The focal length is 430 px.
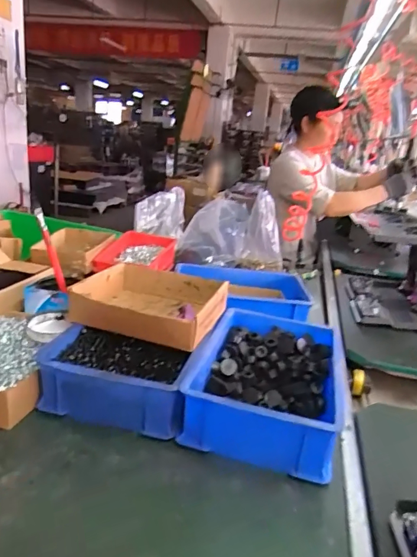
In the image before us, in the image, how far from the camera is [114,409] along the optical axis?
1.851 ft

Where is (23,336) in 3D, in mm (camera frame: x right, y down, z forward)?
(-296, 92, 689)

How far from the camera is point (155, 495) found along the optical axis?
474 millimetres

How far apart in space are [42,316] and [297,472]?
47.4cm

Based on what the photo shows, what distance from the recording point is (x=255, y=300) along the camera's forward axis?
0.871m

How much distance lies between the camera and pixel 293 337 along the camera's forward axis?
0.736 metres

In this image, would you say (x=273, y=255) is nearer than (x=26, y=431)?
No

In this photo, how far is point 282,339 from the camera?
0.730 metres

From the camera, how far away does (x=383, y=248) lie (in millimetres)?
1588

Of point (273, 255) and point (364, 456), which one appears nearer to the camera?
point (364, 456)

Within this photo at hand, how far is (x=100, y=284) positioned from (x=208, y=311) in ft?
0.682

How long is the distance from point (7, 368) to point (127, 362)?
0.562ft

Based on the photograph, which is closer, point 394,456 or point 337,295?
point 394,456

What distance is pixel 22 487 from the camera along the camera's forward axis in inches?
18.46

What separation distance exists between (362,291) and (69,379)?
0.808m

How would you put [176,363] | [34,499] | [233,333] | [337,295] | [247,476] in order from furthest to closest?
1. [337,295]
2. [233,333]
3. [176,363]
4. [247,476]
5. [34,499]

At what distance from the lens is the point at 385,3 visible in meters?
2.243

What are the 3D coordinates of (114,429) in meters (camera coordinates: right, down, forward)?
(-0.124, 0.199, 0.567)

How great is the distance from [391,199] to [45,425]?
54.24 inches

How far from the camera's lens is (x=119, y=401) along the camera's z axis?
0.557m

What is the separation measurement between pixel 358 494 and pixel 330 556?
0.311 ft

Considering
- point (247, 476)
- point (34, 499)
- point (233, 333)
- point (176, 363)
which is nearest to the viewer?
point (34, 499)

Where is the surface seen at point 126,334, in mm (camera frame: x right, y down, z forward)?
(-127, 87, 662)
